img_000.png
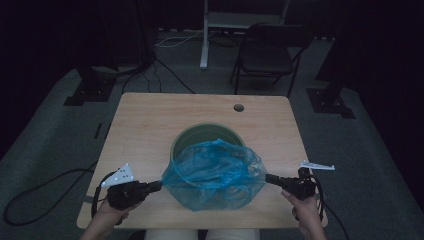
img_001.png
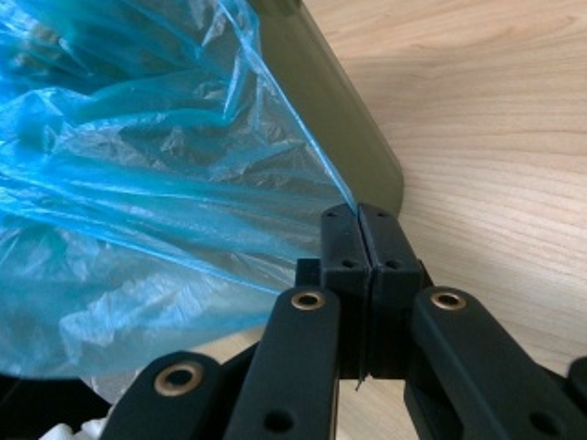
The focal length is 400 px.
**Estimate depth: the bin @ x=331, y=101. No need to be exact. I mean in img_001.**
Roughly 21 cm from the viewpoint.

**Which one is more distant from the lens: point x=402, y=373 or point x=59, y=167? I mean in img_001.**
Point x=59, y=167 is farther.

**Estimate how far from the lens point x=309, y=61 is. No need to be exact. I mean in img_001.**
Estimated at 20 cm.

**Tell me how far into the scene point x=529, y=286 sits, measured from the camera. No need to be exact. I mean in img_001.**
Looks like 18 cm.

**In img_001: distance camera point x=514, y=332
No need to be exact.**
Estimated at 17 cm.

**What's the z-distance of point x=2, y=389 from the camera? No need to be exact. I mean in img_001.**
That's 50 cm.

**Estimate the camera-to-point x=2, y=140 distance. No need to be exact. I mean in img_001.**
Looks like 20 cm.

